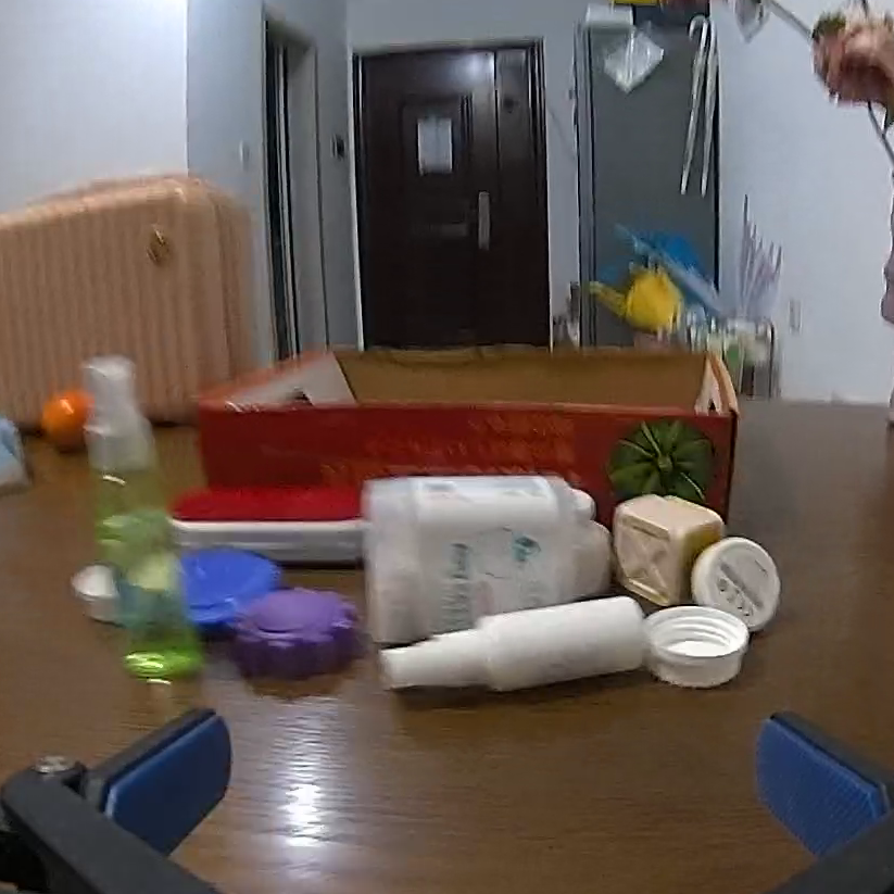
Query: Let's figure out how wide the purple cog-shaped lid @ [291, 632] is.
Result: 5.2 cm
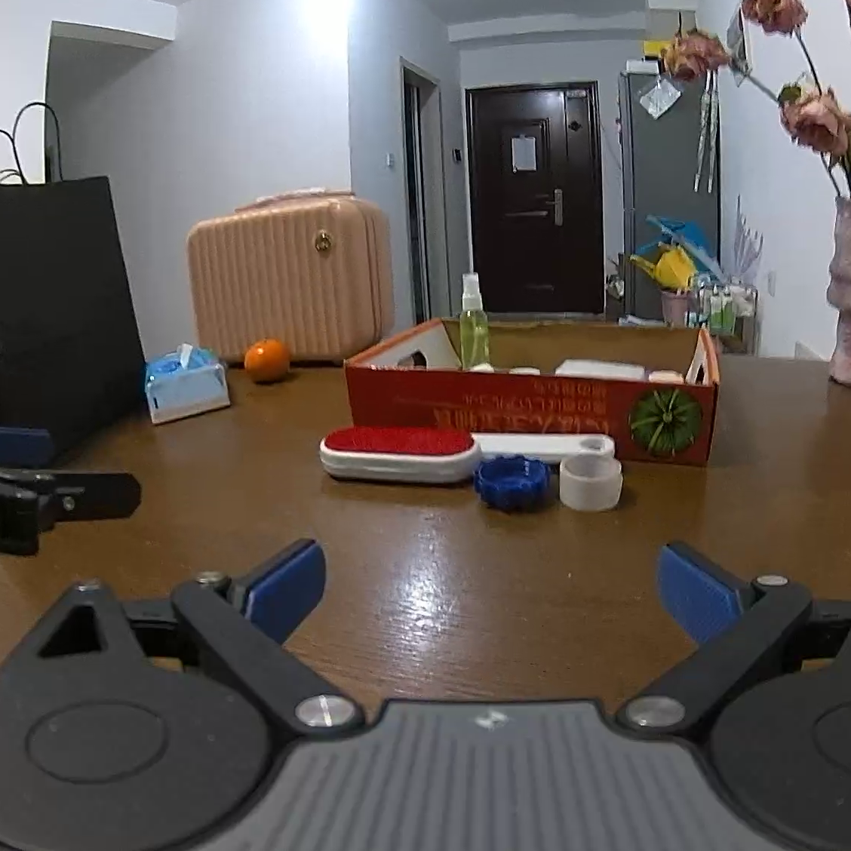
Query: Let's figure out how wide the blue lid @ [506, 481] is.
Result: 5.3 cm
